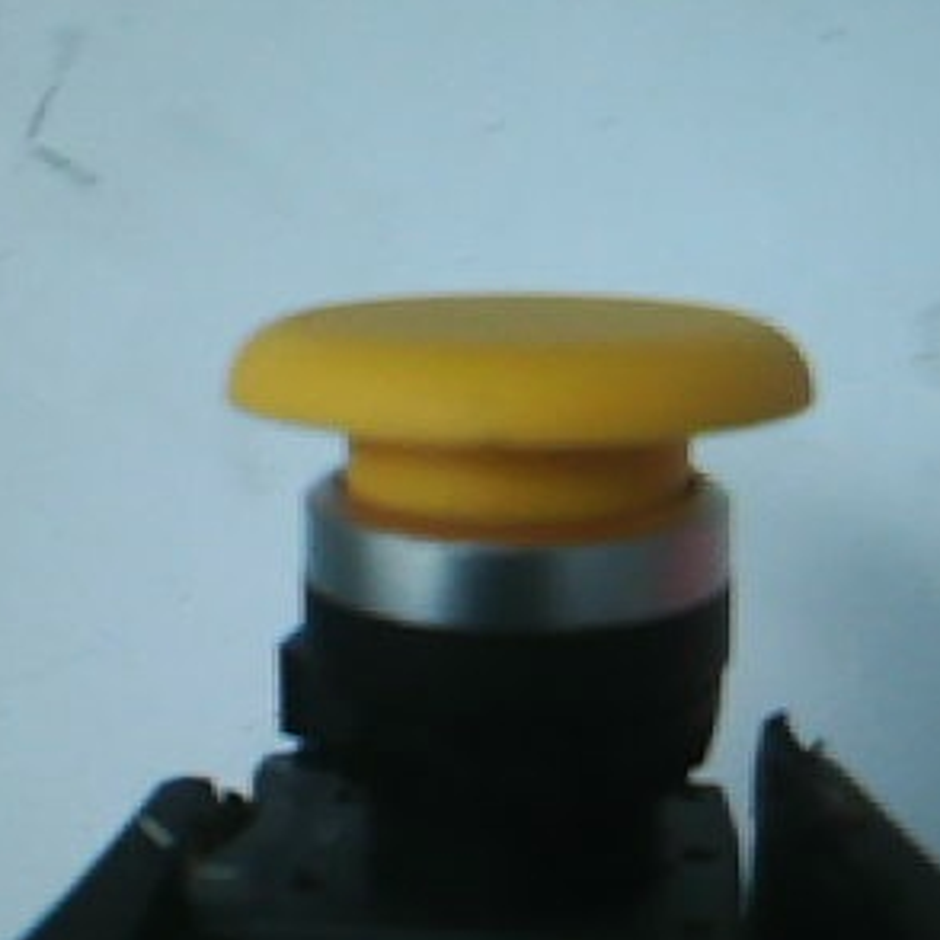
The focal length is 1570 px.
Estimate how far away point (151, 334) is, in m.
0.32
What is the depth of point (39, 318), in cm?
33.0
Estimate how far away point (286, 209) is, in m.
0.32
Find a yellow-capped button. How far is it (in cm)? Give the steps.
Location: (497, 414)
Edges: (260, 414), (788, 414)
Apparent span = 788 − 260 = 528 px
True span ≈ 3.3 cm
Distance = focal length × true span ÷ apparent span = 1570 × 3.3 ÷ 528 = 9.8 cm
